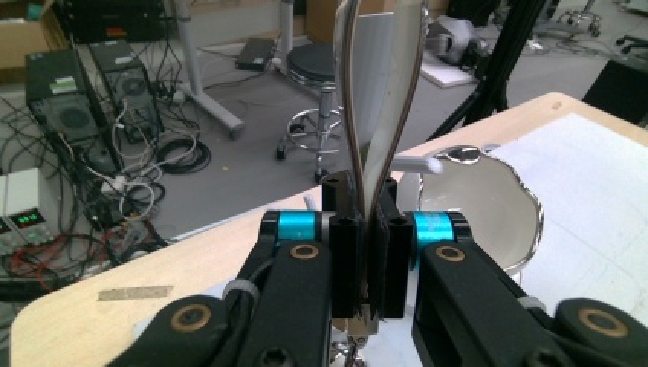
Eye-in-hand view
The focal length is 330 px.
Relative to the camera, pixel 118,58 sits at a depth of 1.34 metres.
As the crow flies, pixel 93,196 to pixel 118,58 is 0.57 metres.
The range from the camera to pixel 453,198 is 0.36 metres.
